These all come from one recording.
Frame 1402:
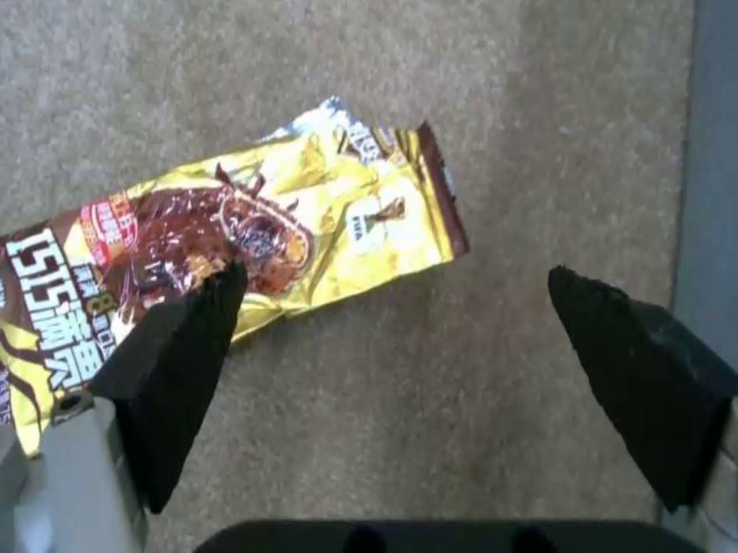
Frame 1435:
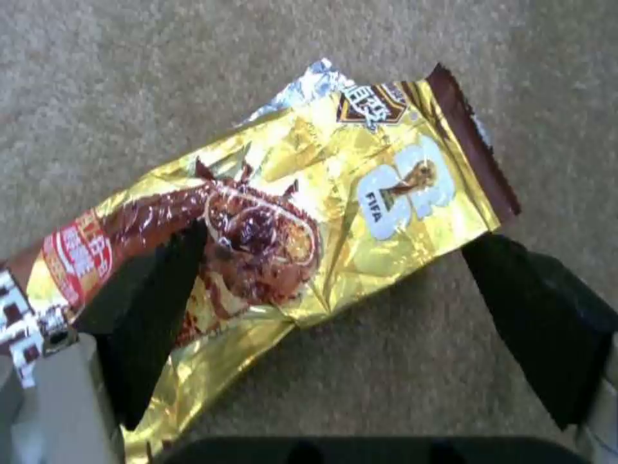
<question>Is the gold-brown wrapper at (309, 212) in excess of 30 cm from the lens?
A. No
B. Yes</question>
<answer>A</answer>
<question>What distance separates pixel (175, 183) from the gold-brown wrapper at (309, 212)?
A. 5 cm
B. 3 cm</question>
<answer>A</answer>
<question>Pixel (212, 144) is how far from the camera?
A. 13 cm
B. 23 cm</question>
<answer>A</answer>
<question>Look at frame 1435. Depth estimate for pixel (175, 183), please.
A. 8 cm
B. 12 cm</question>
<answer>B</answer>
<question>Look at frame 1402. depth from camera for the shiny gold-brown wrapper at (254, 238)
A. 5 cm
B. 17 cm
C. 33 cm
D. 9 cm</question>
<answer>B</answer>
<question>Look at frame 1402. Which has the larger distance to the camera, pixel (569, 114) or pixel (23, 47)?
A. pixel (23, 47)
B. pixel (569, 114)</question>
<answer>B</answer>
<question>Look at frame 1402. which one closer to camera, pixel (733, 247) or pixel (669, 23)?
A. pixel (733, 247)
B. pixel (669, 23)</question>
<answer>A</answer>
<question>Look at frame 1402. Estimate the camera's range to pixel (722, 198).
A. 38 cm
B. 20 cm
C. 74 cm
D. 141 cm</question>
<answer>B</answer>
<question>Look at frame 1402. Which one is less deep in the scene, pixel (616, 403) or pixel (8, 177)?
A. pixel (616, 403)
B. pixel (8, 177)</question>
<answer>A</answer>
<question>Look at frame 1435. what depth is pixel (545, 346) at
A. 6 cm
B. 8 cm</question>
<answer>B</answer>
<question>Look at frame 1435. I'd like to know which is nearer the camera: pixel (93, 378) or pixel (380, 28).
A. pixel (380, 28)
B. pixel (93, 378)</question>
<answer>B</answer>
